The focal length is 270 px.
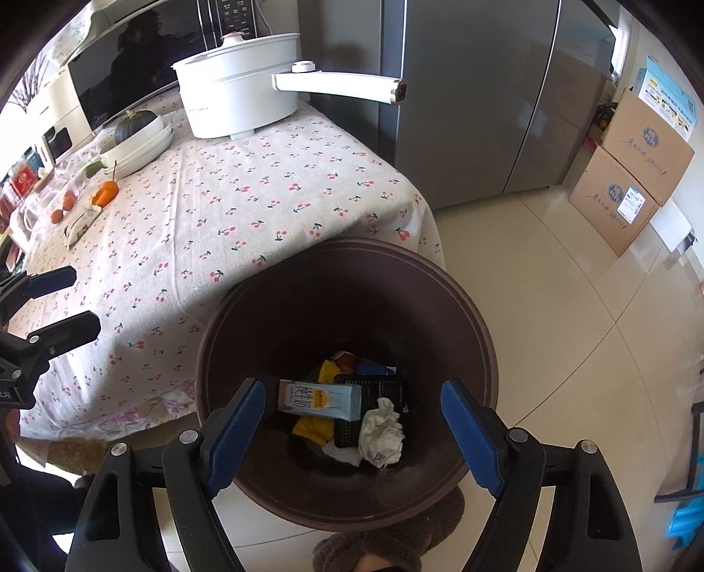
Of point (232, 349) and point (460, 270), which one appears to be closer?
point (232, 349)

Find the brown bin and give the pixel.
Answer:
(347, 264)

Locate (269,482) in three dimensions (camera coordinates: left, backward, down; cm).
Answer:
(7.1, -18.8, 14.7)

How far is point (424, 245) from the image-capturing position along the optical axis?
1.040 ft

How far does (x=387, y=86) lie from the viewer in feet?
0.828

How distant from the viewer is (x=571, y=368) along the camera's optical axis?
476 mm

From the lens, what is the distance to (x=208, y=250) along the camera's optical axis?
0.733 ft

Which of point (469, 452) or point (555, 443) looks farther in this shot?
point (555, 443)

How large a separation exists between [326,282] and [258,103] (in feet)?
1.076

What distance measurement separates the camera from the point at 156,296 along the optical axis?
19.7 cm

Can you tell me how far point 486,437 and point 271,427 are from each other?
320 millimetres

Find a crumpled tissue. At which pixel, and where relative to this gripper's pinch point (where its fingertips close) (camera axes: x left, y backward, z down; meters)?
[382, 434], offset (-0.037, -0.201, 0.128)

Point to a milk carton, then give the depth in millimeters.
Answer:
[318, 398], 344 millimeters

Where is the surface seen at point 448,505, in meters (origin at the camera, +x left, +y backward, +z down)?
(-0.149, -0.327, 0.310)

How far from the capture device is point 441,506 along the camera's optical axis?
32.2 cm

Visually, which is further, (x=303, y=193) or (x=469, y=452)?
(x=303, y=193)

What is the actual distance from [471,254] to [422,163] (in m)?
0.260

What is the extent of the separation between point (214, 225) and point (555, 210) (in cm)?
103.3

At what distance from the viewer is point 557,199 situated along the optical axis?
2.521ft

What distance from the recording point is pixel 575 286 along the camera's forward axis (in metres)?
0.582
